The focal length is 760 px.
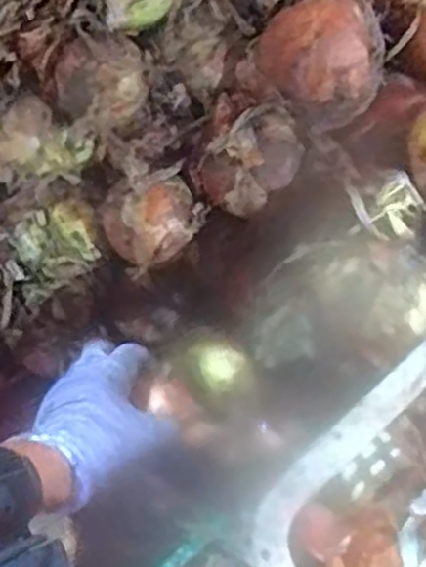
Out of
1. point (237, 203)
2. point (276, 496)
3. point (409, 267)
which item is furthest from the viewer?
point (237, 203)

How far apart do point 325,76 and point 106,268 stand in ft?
0.73

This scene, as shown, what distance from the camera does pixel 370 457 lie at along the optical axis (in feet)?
1.57

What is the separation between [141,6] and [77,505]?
34.9cm

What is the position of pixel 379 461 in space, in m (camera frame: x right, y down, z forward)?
(0.101, 0.109, 0.474)

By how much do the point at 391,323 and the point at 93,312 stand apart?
24.7cm

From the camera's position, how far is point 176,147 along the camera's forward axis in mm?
581

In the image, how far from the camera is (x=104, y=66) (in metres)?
0.54

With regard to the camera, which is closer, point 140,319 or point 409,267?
point 409,267

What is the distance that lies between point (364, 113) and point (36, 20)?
10.15 inches

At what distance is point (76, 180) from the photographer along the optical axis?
0.60m

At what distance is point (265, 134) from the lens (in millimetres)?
535

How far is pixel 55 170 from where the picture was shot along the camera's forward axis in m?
0.59

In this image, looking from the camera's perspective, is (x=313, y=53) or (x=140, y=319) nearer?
(x=313, y=53)

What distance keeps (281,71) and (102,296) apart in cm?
22.1

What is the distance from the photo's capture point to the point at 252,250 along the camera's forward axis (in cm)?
57.3

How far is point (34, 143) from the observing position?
0.58m

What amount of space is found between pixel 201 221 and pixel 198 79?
10.3 cm

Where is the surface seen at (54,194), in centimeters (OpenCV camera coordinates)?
(-12.5, -7.0, 59.5)

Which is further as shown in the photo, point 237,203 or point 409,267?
point 237,203

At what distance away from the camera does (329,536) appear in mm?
433

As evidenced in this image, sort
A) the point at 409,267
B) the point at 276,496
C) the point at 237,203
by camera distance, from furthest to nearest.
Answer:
the point at 237,203, the point at 409,267, the point at 276,496

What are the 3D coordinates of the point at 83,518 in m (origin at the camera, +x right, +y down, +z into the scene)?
(-0.109, 0.197, 0.636)
